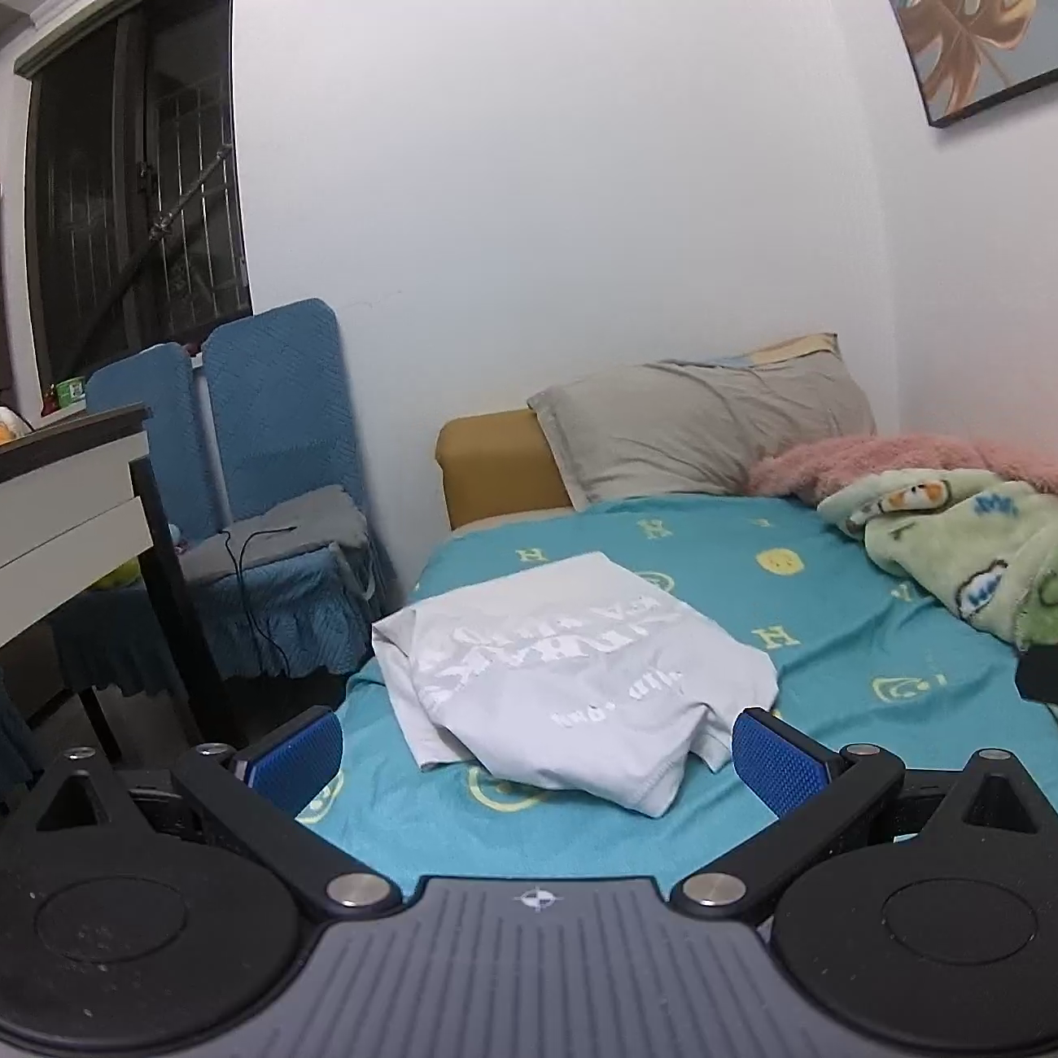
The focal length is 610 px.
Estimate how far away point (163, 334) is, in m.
1.382
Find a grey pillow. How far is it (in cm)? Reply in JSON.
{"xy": [705, 428], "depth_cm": 111.6}
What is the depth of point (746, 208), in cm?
115.1
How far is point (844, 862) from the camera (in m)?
0.061
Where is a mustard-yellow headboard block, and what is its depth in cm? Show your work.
Pixel: (497, 465)
Opposite edges: (441, 479), (554, 456)
Size in pixels = sqrt((554 - 441)**2 + (479 - 456)**2) = 115 px
Real size ~ 24.5 cm
Distance from the camera = focal length * real size / size in pixels = 610 * 24.5 / 115 = 130.0 cm
